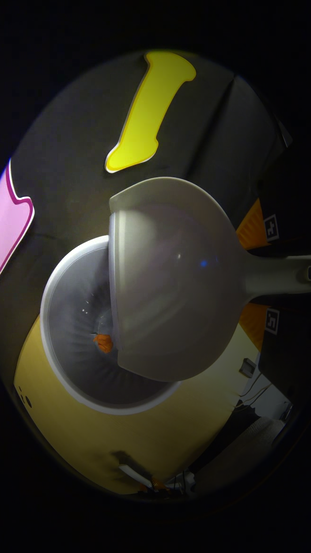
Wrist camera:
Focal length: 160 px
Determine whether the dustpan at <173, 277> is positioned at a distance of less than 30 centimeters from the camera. yes
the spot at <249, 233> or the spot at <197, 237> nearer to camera the spot at <249, 233>
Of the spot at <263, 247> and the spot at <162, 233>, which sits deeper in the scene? the spot at <162, 233>
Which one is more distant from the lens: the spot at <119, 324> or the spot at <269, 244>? the spot at <119, 324>
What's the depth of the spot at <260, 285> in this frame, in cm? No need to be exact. 8 centimeters
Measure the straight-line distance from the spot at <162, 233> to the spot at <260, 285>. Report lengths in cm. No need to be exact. 12 centimeters
